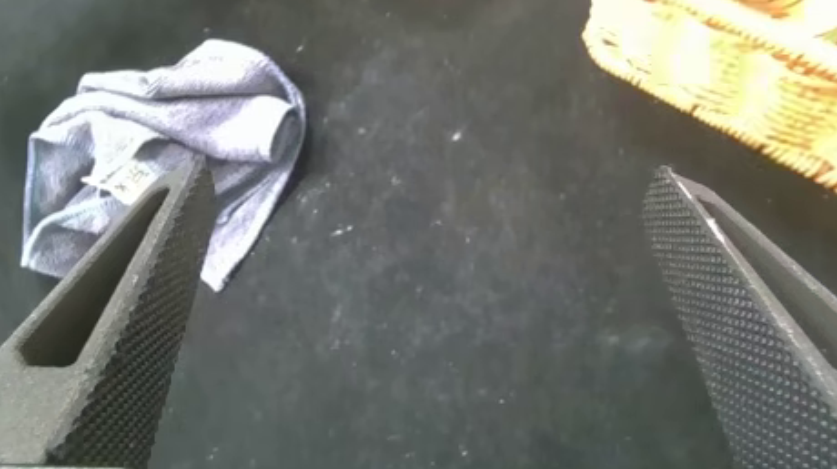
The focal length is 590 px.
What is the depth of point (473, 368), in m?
0.25
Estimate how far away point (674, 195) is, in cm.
11.4
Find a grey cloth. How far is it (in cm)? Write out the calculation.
Position in the image: (210, 109)
Opposite edges: (30, 150), (289, 171)
Size in pixels = sqrt((289 - 30)^2 + (171 - 150)^2) = 260 px
Real size ≈ 13.4 cm
Depth = focal length * real size / size in pixels = 590 * 13.4 / 260 = 30.4 cm
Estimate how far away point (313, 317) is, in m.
0.28
